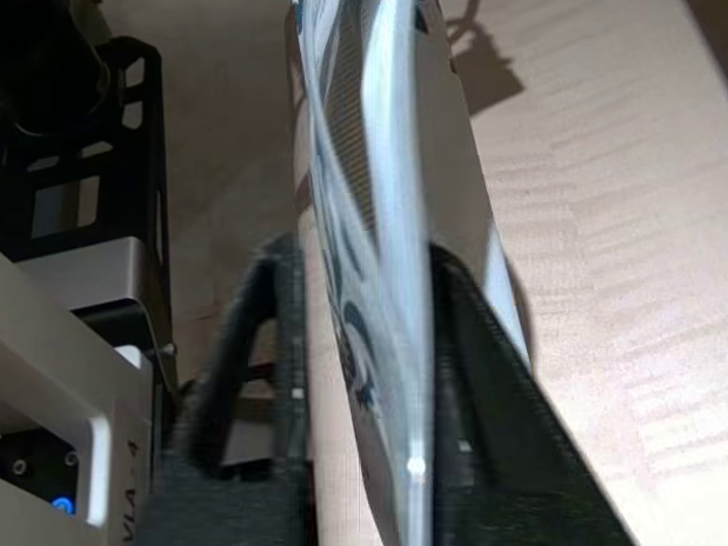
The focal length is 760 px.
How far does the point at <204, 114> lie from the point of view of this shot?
It's roughly 164.3 centimeters from the lens.
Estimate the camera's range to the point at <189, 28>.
181.7 centimeters.
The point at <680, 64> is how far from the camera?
Maybe 36.6 centimeters.
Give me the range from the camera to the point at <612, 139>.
I'd estimate 35.5 centimeters.
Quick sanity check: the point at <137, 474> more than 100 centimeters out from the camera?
No
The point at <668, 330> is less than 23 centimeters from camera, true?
No
